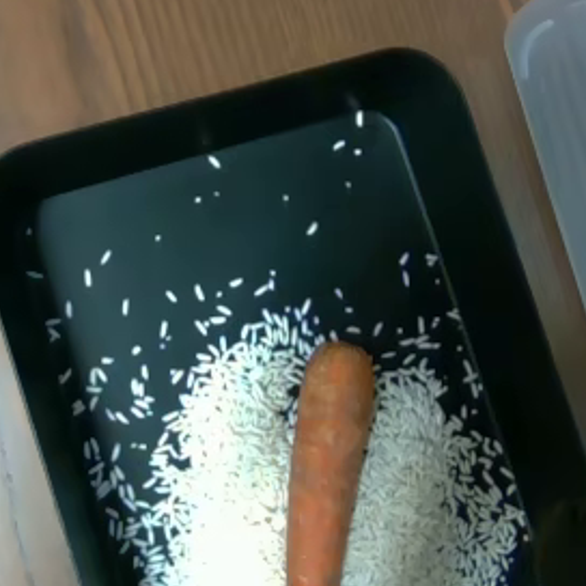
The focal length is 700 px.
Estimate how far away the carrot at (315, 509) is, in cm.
25.6
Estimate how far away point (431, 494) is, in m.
0.286
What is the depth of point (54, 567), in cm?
26.6
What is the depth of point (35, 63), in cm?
28.4
